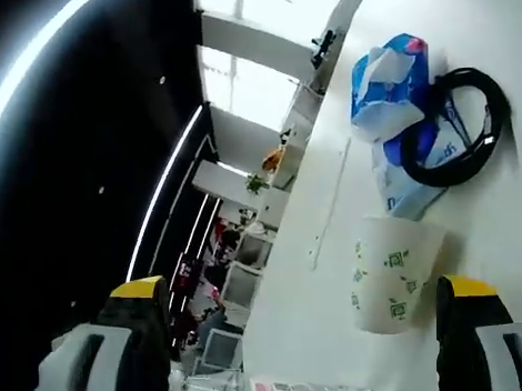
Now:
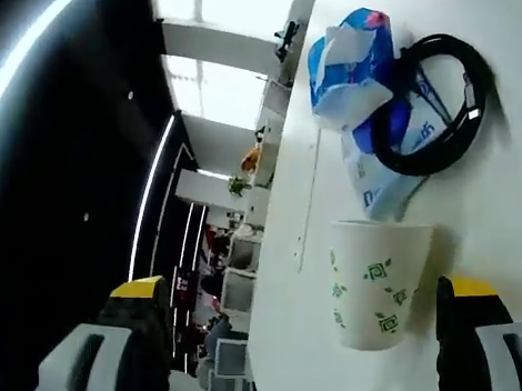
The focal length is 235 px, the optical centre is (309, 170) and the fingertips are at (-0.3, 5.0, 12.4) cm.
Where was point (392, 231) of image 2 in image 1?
[413, 227]
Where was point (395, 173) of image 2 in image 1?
[418, 184]
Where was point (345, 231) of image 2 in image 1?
[373, 223]
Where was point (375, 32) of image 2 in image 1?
[415, 58]
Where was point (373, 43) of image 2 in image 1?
[412, 68]
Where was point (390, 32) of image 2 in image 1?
[427, 59]
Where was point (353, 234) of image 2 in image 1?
[380, 226]
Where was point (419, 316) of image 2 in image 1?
[425, 307]
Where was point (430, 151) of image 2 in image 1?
[450, 168]
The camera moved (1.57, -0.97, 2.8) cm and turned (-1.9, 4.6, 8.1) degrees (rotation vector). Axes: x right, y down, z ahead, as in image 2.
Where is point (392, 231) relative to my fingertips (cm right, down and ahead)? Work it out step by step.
Same point in image 1: (413, 227)
Lens distortion: significant, but it mostly cancels in the depth
Corrected for the turn = (413, 227) rotated by (1.9, -4.6, -8.1) degrees = (397, 204)
Shift in y = 204 - 231 = -27 px
Pixels from centre = 204 - 170 = 34 px
Depth = (focal length * move down - pixels from centre * move ahead) / shift = (235 * (-0.97) - 34 * 2.8) / (-27) = (-227.95 - 95.2) / (-27) = -323.15 / (-27) = 12.0 cm
Right of the camera: about 4.5 cm
Down from the camera: about 3.3 cm
From the fingertips = (right, down, depth) - fingertips = (4.5, 3.3, 12.0) - (-0.3, 5.0, 12.4) = (4.8, -1.7, -0.4) cm
Between the fingers? maybe
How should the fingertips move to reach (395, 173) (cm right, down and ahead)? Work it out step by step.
Same point in image 1: (418, 184)
Lens distortion: small
Corrected for the turn = (418, 184) rotated by (1.9, -4.6, -8.1) degrees = (396, 162)
Shift in y = 162 - 173 = -11 px
Pixels from centre = 162 - 170 = -8 px
Depth = (focal length * move down - pixels from centre * move ahead) / shift = (235 * (-0.97) - (-8) * 2.8) / (-11) = (-227.95 - (-22.4)) / (-11) = -205.55 / (-11) = 18.7 cm
Right of the camera: about 7.3 cm
Down from the camera: about 0.3 cm
From the fingertips = (right, down, depth) - fingertips = (7.3, 0.3, 18.7) - (-0.3, 5.0, 12.4) = (7.6, -4.7, 6.3) cm
Between the fingers? no
